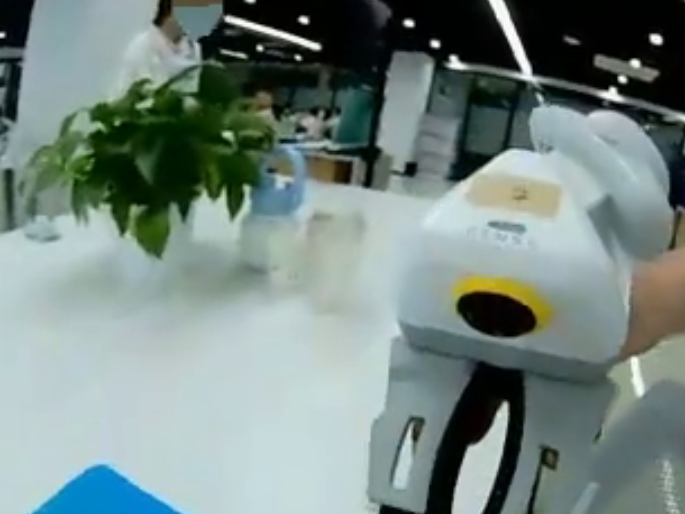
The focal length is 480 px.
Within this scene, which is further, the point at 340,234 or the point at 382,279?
the point at 382,279

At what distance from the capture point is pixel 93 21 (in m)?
2.341

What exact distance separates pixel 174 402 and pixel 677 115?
19.764 feet

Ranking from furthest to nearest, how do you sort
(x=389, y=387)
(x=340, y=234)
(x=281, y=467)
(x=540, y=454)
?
(x=340, y=234)
(x=281, y=467)
(x=389, y=387)
(x=540, y=454)

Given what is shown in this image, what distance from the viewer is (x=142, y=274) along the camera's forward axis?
29.50 inches

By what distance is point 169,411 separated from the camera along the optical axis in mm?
425

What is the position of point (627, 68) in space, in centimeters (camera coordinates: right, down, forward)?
(305.7, -227.5, 437.1)

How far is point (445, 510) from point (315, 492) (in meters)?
0.229

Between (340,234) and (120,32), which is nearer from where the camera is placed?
(340,234)

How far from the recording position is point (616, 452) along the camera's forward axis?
267 millimetres

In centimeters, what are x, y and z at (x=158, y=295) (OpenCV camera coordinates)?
(-28.1, 5.0, 68.1)

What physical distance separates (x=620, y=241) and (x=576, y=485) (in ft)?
0.264

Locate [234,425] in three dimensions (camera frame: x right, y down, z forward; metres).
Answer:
(-0.106, 0.152, 0.418)

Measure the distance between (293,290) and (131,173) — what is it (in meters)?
0.309

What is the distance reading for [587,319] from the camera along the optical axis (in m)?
0.110

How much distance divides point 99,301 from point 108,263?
0.168 meters

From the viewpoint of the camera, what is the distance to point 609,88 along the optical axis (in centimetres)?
467.6

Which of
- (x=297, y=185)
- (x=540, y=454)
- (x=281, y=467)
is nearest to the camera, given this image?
(x=540, y=454)

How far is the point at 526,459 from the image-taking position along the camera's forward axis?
136 millimetres

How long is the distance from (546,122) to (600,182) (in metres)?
0.027

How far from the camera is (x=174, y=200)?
0.647m

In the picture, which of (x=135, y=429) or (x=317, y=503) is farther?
(x=135, y=429)

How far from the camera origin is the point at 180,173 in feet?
2.087
